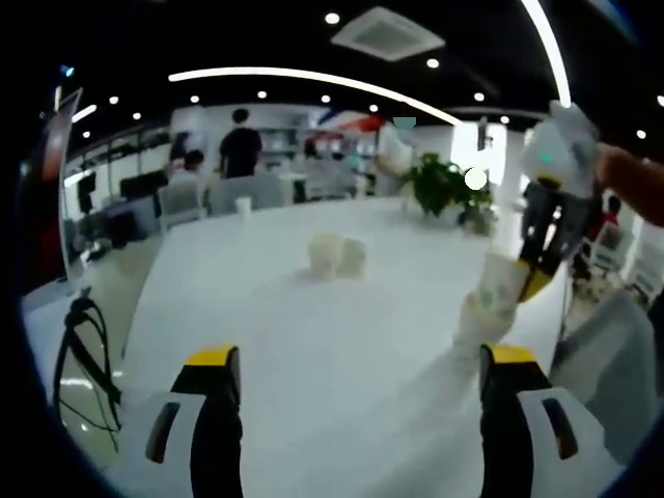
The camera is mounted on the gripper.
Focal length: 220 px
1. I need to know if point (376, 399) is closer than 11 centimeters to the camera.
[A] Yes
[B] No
[B]
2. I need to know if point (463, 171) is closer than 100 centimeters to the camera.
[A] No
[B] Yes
[B]
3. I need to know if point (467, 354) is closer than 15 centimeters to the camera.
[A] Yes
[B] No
[B]
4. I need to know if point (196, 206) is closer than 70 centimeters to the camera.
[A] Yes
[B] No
[B]
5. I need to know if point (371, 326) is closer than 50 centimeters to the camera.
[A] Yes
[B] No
[A]
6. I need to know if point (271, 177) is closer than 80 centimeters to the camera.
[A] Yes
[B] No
[B]
